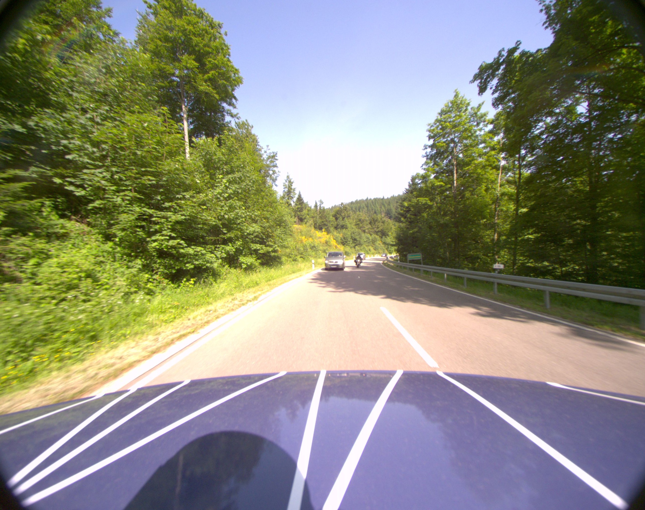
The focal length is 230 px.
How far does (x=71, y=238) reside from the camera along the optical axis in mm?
7708

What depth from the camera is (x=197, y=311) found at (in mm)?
8193

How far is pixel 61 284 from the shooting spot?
5.26m

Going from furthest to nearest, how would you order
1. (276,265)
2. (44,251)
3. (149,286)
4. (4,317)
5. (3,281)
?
(276,265) > (149,286) > (44,251) > (3,281) > (4,317)

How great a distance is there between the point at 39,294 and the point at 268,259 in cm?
1461

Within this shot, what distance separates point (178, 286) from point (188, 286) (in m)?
0.36

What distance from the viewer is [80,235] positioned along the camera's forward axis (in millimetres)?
7889

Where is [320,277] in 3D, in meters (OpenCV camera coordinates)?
(-0.26, 1.46, 16.86)

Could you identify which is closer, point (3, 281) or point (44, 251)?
point (3, 281)

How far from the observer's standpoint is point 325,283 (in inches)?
528

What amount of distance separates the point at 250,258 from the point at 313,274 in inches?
209

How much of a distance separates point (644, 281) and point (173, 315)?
15939 millimetres

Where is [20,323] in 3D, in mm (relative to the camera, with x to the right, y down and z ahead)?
(-5532, 1201, 4129)

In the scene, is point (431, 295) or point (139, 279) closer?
point (139, 279)

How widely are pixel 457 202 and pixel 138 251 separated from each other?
29415 millimetres

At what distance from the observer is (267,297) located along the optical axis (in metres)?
9.20

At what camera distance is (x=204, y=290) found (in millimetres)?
9811

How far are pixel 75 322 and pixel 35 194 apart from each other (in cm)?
603

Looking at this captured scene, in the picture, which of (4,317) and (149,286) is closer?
(4,317)

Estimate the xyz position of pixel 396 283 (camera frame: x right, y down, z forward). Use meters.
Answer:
(4.01, 1.45, 12.52)

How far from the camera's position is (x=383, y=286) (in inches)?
449

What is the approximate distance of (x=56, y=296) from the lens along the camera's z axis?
505cm

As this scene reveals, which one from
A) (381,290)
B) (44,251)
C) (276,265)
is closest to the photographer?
(44,251)
